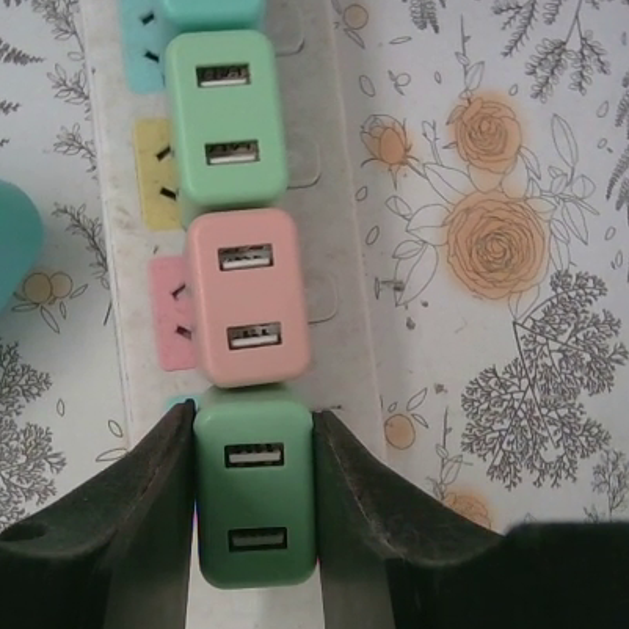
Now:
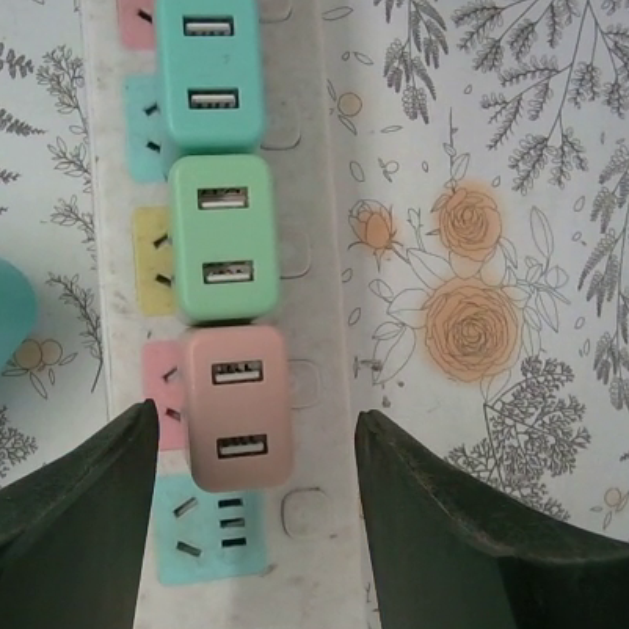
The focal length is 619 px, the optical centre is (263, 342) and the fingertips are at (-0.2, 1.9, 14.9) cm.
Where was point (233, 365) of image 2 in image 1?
[241, 250]
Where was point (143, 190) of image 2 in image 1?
[143, 101]
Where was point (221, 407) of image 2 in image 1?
[230, 294]
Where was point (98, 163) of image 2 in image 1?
[94, 76]
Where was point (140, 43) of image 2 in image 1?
out of view
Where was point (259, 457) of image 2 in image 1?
[273, 347]
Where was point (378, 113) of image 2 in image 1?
[386, 24]
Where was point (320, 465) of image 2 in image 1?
[340, 382]
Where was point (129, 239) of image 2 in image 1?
[130, 152]
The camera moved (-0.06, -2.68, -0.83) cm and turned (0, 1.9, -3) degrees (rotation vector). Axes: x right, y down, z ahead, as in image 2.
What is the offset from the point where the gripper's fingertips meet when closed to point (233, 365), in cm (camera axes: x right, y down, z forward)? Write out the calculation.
In image 1: (241, 250)
Lens distortion: small
With the camera's turn undone = (241, 250) rotated by (0, -1.9, 3) degrees = (225, 248)
Disparity in y = 248 − 365 = -117 px
Pixels from centre = 248 − 342 = -94 px
Depth = (focal length × move down − pixels from centre × move ahead) ÷ disparity = (619 × (-2.68) − (-94) × (-0.83)) ÷ (-117) = (-1658.92 − 78.02) ÷ (-117) = -1736.94 ÷ (-117) = 14.8 cm
Right of the camera = (x − centre x) × depth ÷ focal length = (233 − 263) × 14.8 ÷ 619 = -0.7 cm
Down from the camera = (y − centre y) × depth ÷ focal length = (365 − 342) × 14.8 ÷ 619 = 0.5 cm
Offset = (right, down, depth) − fingertips = (-0.7, 0.5, 14.8) − (-0.2, 1.9, 14.9) = (-0.5, -1.4, -0.1) cm
If I closed now, would that point be between the fingertips? maybe
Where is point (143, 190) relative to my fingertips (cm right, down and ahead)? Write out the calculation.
In image 1: (143, 101)
Lens distortion: small
With the camera's turn undone = (143, 101) rotated by (0, -1.9, 3) degrees = (134, 93)
Disparity in y = 93 − 190 = -97 px
Pixels from centre = 93 − 342 = -249 px
Depth = (focal length × move down − pixels from centre × move ahead) ÷ disparity = (619 × (-2.68) − (-249) × (-0.83)) ÷ (-97) = (-1658.92 − 206.67) ÷ (-97) = -1865.59 ÷ (-97) = 19.2 cm
Right of the camera = (x − centre x) × depth ÷ focal length = (143 − 263) × 19.2 ÷ 619 = -3.7 cm
Down from the camera = (y − centre y) × depth ÷ focal length = (190 − 342) × 19.2 ÷ 619 = -4.7 cm
Offset = (right, down, depth) − fingertips = (-3.7, -4.7, 19.2) − (-0.2, 1.9, 14.9) = (-3.5, -6.6, 4.3) cm
If I closed now, would that point be between the fingertips? no
